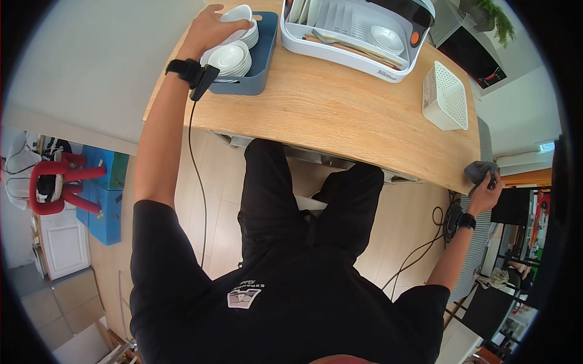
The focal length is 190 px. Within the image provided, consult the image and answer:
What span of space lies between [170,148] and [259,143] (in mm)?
454

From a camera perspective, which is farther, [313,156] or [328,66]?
[313,156]

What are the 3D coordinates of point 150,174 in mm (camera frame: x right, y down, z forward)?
(-183, -11, 215)

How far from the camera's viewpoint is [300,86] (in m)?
0.42

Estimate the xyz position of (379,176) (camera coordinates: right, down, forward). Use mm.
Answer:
(412, -22, 706)

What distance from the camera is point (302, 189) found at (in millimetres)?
1232

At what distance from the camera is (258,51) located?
1.316 ft

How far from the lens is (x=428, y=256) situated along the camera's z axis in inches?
42.52

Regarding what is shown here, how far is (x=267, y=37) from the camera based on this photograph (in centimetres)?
39.0

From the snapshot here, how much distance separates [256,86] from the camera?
0.42 m

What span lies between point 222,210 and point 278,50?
38.10 inches

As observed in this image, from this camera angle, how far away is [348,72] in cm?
42.6

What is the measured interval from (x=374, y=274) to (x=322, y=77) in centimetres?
121.2

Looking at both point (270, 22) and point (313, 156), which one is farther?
point (313, 156)

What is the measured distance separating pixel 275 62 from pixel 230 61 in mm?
140

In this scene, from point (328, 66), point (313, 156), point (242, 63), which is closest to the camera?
point (242, 63)

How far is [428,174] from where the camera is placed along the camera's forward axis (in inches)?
16.13

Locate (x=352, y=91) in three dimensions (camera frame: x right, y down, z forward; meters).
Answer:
(0.187, -0.237, 0.422)

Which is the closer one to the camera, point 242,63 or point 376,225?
point 242,63

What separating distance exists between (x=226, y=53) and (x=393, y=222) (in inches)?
50.68

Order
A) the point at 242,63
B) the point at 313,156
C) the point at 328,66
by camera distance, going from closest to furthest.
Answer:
the point at 242,63, the point at 328,66, the point at 313,156

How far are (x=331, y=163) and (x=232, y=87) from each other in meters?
0.75

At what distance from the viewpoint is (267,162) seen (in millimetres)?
669
